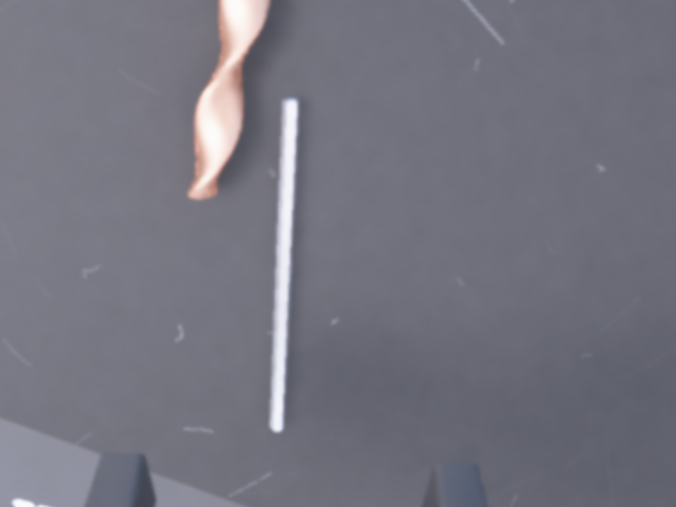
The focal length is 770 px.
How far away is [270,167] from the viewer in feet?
0.515

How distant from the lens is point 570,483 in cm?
20.2

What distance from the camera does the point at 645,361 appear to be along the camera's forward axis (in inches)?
7.47

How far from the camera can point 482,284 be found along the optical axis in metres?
0.175

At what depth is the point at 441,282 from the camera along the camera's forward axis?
0.568 ft

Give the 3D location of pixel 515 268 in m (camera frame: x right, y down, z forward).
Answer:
(0.039, 0.004, 0.174)

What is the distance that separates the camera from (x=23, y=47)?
0.463 feet

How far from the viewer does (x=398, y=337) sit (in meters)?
0.177

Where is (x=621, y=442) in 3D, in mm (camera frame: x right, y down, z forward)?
(72, 48, 199)

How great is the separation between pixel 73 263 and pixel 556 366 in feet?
0.375

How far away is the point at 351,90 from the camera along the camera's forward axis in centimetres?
15.4

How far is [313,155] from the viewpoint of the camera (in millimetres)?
157

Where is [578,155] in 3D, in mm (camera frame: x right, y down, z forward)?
(50, -20, 166)
